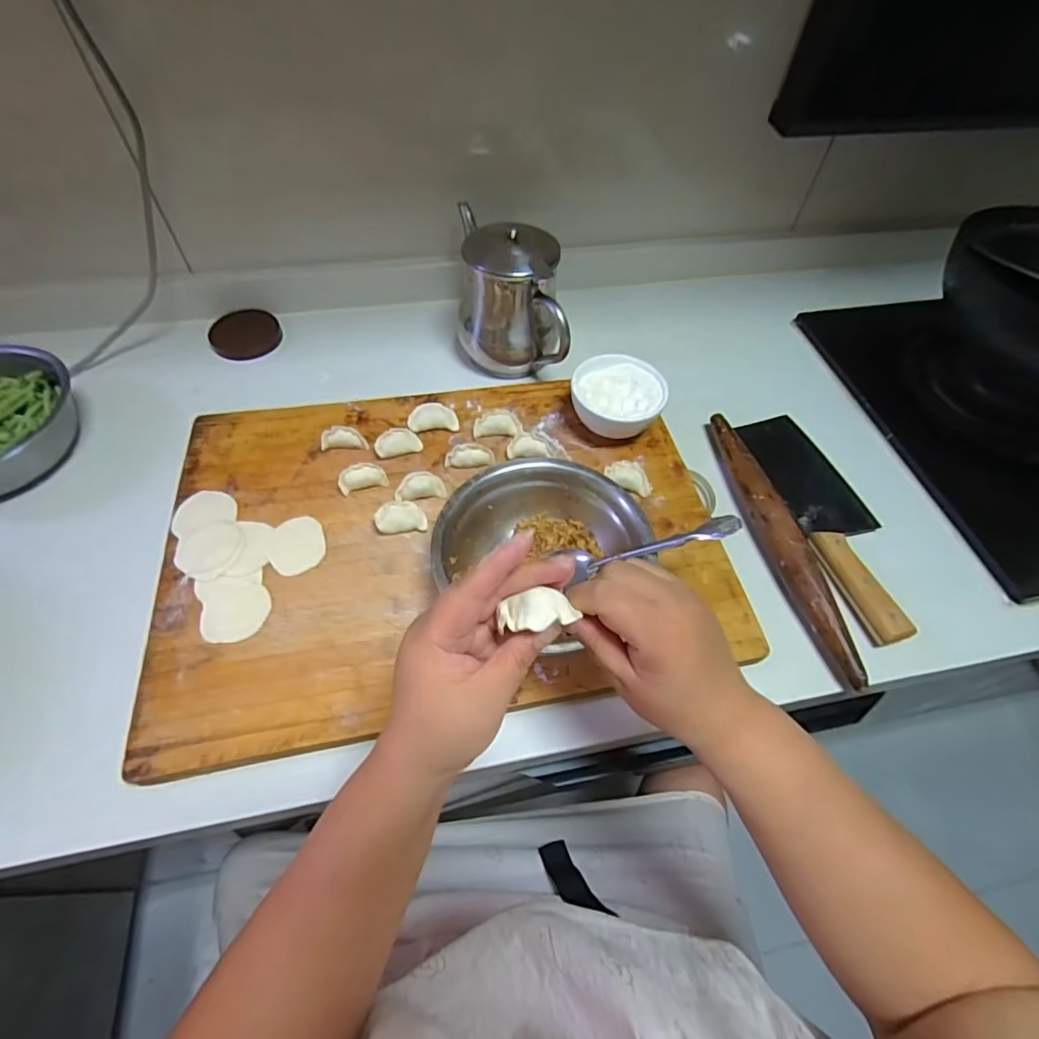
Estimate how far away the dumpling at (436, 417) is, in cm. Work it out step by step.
Edges: (406, 421), (458, 420)
True span ~ 5.5 cm
Span in the image = sqrt((458 - 406)**2 + (421 - 420)**2) = 52 px
Focal length ~ 530 px
Distance from the camera = focal length * true span / span in the image = 530 * 5.5 / 52 = 56.1 cm
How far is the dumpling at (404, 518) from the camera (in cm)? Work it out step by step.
Edges: (373, 521), (427, 516)
True span ~ 5.0 cm
Span in the image = sqrt((427 - 373)**2 + (521 - 516)**2) = 54 px
Distance from the camera = focal length * true span / span in the image = 530 * 5.0 / 54 = 49.1 cm
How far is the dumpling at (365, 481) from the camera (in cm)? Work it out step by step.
Edges: (337, 484), (385, 472)
True span ~ 4.8 cm
Span in the image = sqrt((385 - 337)**2 + (484 - 472)**2) = 49 px
Distance from the camera = focal length * true span / span in the image = 530 * 4.8 / 49 = 51.9 cm
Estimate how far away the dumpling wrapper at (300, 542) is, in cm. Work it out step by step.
Edges: (296, 517), (296, 576)
True span ~ 5.3 cm
Span in the image = 576 - 517 = 59 px
Distance from the camera = focal length * true span / span in the image = 530 * 5.3 / 59 = 47.6 cm
